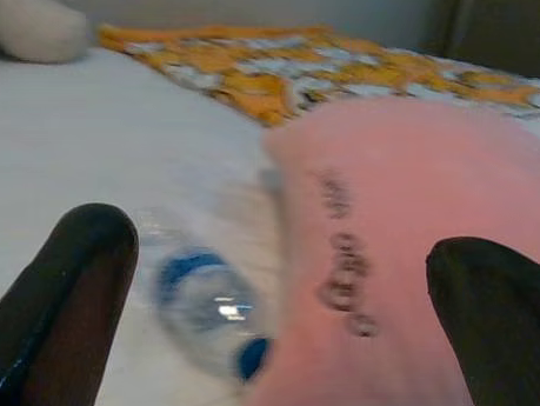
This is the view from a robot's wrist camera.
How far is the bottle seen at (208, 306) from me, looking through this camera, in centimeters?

32.0

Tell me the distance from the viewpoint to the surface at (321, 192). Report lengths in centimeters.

33.9

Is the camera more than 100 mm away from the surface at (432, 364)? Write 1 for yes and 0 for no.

1

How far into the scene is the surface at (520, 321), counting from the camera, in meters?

0.076

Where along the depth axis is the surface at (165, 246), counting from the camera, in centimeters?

38.2

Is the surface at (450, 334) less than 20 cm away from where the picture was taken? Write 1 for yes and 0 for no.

1

